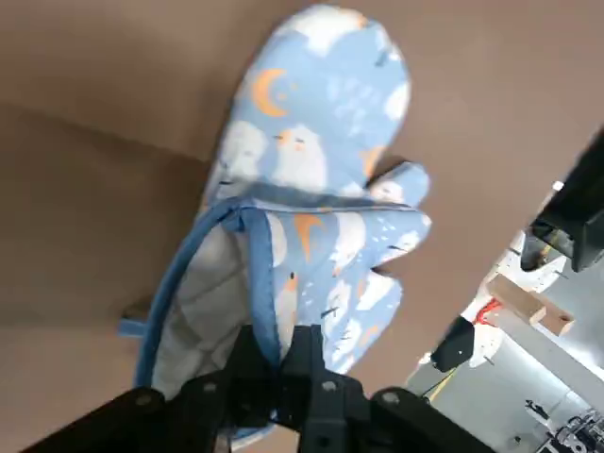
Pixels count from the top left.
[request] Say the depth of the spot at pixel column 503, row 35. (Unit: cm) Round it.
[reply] 26 cm
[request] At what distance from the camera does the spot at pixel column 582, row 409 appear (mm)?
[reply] 3883 mm
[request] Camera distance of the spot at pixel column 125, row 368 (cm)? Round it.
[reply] 27 cm
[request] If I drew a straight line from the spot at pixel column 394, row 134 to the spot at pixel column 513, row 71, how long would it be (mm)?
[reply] 116 mm
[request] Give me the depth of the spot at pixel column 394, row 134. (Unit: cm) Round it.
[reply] 27 cm
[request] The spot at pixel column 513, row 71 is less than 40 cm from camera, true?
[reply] yes
